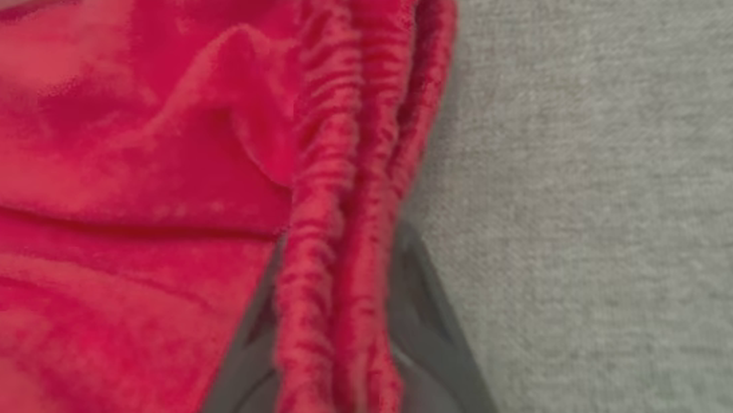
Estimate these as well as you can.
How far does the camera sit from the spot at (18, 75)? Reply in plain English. Close to 11.6 cm.
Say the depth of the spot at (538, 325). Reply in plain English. It's 9.1 cm away.
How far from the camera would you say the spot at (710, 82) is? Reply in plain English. It's 10.4 cm away.
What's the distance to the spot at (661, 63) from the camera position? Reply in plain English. About 10.8 cm from the camera.
